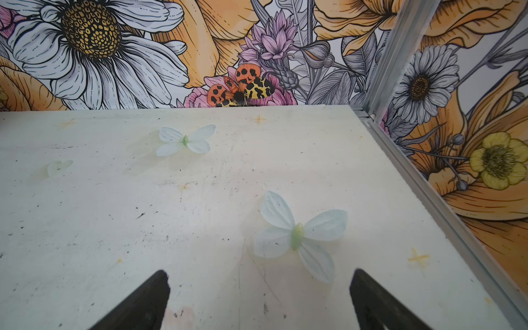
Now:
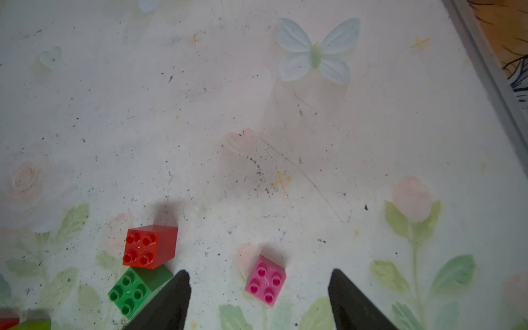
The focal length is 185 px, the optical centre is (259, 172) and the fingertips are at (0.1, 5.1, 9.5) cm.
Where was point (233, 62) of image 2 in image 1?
[209, 217]
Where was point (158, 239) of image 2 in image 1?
out of view
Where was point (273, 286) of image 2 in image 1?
out of view
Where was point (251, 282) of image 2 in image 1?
out of view
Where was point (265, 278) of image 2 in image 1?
out of view
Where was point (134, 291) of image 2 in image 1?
out of view
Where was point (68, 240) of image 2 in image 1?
out of view
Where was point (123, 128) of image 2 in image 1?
[52, 255]
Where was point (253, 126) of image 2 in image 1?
[198, 305]
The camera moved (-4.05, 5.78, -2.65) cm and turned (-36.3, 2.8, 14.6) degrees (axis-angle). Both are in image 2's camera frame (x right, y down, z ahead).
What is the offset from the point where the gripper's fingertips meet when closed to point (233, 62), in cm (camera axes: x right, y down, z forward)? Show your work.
Same point in image 1: (209, 217)
Lens distortion: small, but non-square pixels can throw off triangulation
Estimated depth ≈ 23.8 cm
Right of the camera ≈ -3.3 cm
Down from the camera ≈ -13.2 cm
From the fingertips = (right, down, depth) - fingertips = (-3.3, -13.2, 23.8) - (0.1, 5.1, 9.5) = (-3.4, -18.3, 14.3) cm
Would the fingertips close on that exact spot? no
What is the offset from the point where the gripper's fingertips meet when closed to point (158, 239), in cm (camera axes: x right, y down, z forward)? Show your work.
Same point in image 1: out of view, so can't triangulate
Estimated depth ≈ 18.2 cm
Right of the camera ≈ -9.9 cm
Down from the camera ≈ 6.2 cm
From the fingertips = (right, down, depth) - fingertips = (-9.9, 6.2, 18.2) - (0.1, 5.1, 9.5) = (-10.0, 1.1, 8.7) cm
Would the fingertips close on that exact spot? no
